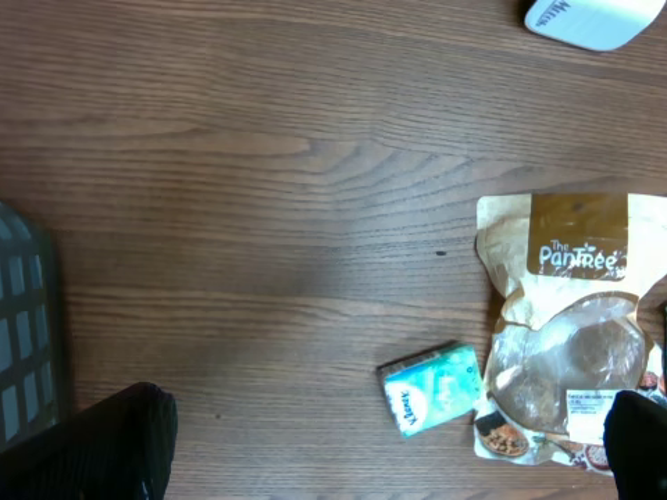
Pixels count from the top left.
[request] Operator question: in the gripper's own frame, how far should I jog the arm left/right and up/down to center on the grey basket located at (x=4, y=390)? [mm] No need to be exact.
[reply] left by 198 millimetres, then down by 95 millimetres
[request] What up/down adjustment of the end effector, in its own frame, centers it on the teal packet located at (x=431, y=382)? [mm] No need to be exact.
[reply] down by 172 millimetres
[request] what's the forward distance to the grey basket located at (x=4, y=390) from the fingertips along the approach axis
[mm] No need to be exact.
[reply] 105 millimetres
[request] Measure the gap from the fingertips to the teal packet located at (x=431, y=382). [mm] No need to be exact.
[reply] 264 millimetres
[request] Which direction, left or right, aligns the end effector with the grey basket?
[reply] left
